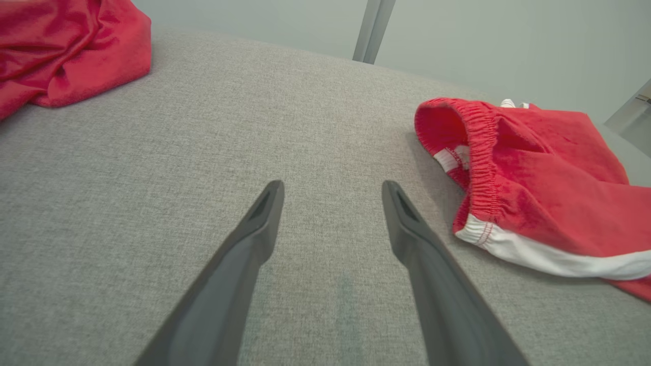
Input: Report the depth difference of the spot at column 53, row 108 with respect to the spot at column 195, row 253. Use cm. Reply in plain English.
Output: 4.6 centimetres, approximately.
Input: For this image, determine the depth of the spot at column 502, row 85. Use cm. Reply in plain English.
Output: Close to 77.8 centimetres.
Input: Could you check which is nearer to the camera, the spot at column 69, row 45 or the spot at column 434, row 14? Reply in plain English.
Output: Closer: the spot at column 69, row 45
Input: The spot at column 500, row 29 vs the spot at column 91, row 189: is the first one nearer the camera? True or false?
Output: false
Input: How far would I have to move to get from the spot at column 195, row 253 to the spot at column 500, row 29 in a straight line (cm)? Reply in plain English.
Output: I get 88.7 centimetres.
